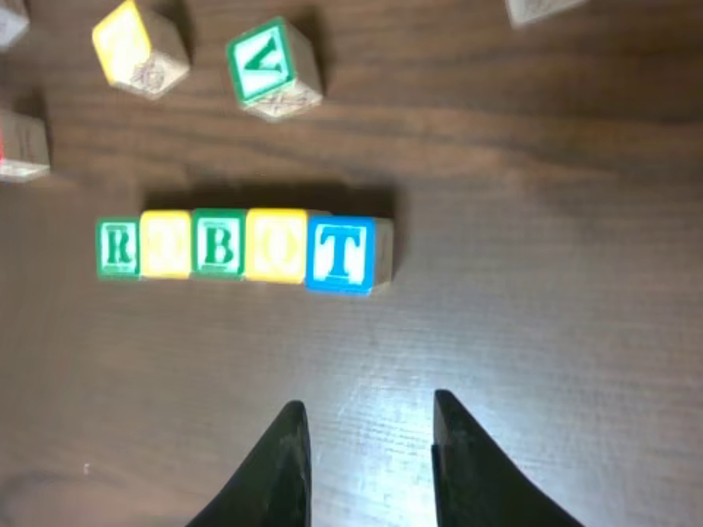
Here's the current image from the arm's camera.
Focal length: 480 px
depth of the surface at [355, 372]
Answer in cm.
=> Approximately 23.1 cm
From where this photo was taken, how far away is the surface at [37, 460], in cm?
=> Approximately 31.6 cm
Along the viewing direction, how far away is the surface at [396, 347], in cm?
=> Approximately 22.3 cm
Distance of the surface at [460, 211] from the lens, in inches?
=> Approximately 8.2 in
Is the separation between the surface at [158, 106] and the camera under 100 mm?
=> No
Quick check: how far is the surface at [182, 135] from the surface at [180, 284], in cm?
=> Approximately 8.2 cm
